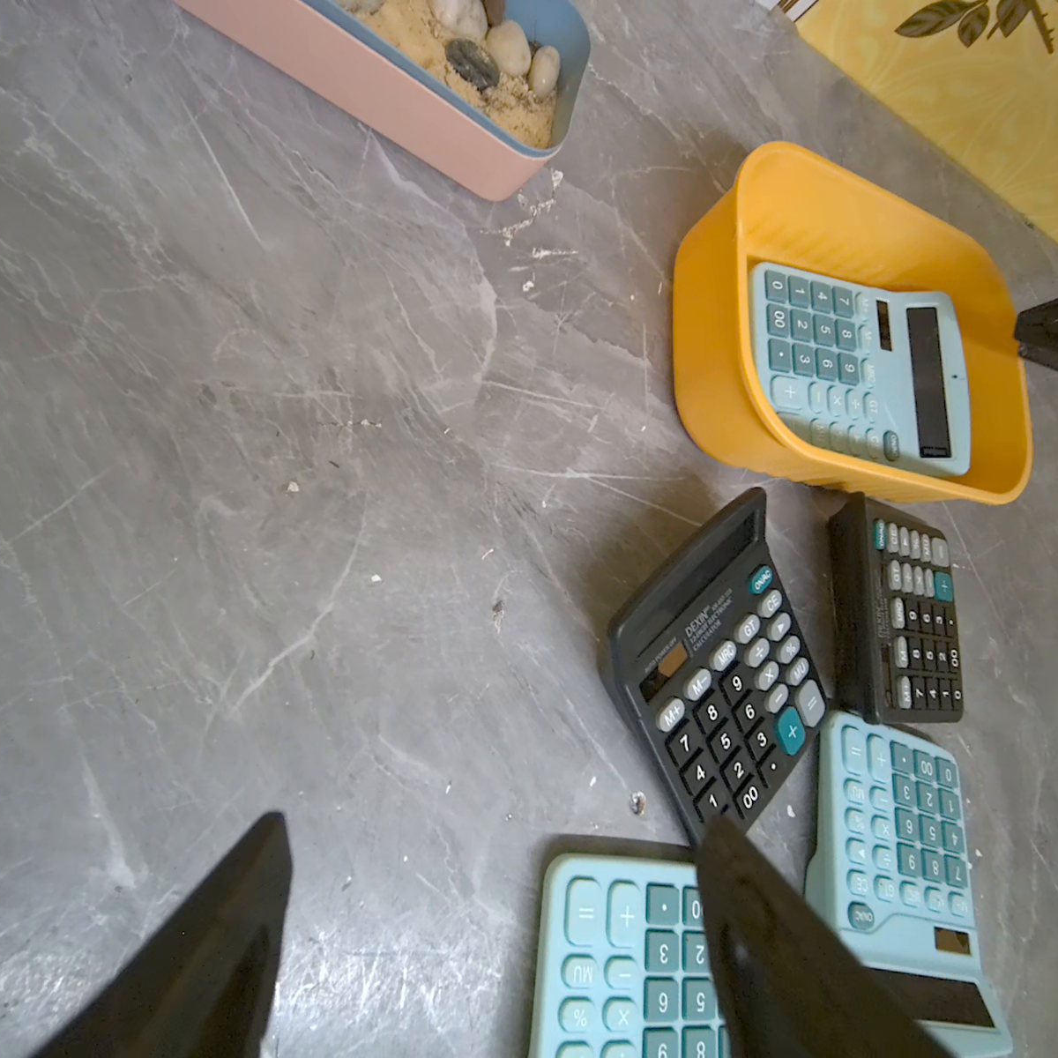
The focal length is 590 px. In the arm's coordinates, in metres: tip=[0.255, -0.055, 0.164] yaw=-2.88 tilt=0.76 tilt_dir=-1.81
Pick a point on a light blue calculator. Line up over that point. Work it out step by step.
Light blue calculator: pixel (860, 350)
Going straight down, the gripper lands at: (323, 716)
Gap right in the picture ≈ 0.322 m
Gap up in the picture ≈ 0.194 m
Picture right, in the arm's axes = (cos(yaw), sin(yaw)) = (cos(-2.88), sin(-2.88)) = (-0.966, -0.259)
Picture up, in the arm's axes = (-sin(yaw), cos(yaw)) = (0.259, -0.966)
Move = gap right · picture right + gap up · picture up = 0.322 · (-0.966, -0.259) + 0.194 · (0.259, -0.966) = (-0.261, -0.271) m
Target = tip + move = (0.255, -0.055) + (-0.261, -0.271) = (-0.006, -0.326) m
Distance to move = √((-0.261)² + (-0.271)²) = 0.376 m
Already lined up (within 0.02 m)? 0.376 ≥ 0.02, so no
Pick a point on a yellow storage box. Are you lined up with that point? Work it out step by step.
Yellow storage box: pixel (800, 214)
Going straight down, the gripper lands at: (323, 716)
Gap right in the picture ≈ 0.266 m
Gap up in the picture ≈ 0.263 m
Picture right, in the arm's axes = (cos(yaw), sin(yaw)) = (cos(-2.88), sin(-2.88)) = (-0.966, -0.259)
Picture up, in the arm's axes = (-sin(yaw), cos(yaw)) = (0.259, -0.966)
Move = gap right · picture right + gap up · picture up = 0.266 · (-0.966, -0.259) + 0.263 · (0.259, -0.966) = (-0.189, -0.323) m
Target = tip + move = (0.255, -0.055) + (-0.189, -0.323) = (0.066, -0.378) m
Distance to move = √((-0.189)² + (-0.323)²) = 0.374 m
Lined up (within 0.02 m)? 0.374 ≥ 0.02, so no
